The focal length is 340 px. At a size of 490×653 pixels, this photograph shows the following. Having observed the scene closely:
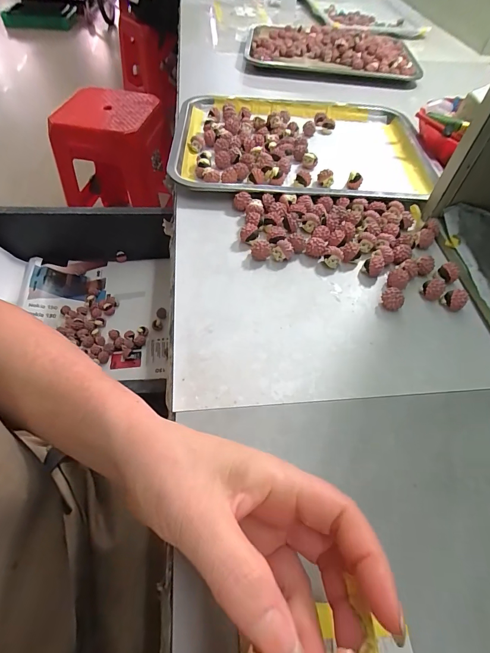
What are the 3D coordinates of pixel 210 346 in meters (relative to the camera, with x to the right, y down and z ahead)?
(-0.029, 0.017, 0.286)

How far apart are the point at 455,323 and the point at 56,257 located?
0.753 meters

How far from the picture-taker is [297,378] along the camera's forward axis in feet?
0.888

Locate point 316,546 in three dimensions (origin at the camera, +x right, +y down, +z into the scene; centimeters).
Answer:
(3.6, 11.0, 17.0)

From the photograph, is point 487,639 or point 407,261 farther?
point 407,261

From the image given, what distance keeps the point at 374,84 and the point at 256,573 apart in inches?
31.87

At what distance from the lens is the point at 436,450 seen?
0.243 m

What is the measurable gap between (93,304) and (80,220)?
0.176 metres

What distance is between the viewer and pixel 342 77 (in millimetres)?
658

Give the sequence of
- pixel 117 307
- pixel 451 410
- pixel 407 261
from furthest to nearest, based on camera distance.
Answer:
pixel 117 307 → pixel 407 261 → pixel 451 410

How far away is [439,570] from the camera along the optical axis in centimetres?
20.0

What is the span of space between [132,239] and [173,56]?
2.205m

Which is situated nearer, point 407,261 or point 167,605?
point 167,605

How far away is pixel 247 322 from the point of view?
304 millimetres

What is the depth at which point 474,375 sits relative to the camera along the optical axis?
0.934ft

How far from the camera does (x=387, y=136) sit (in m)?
0.519

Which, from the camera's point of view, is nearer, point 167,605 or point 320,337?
point 167,605

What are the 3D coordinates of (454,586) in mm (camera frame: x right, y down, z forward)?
(121, 150, 197)

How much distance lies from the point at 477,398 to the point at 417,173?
1.102 feet

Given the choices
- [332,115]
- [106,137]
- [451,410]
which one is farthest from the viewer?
[106,137]

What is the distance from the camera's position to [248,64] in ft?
2.273

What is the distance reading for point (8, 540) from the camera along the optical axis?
0.198m

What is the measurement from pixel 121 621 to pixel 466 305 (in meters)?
0.394
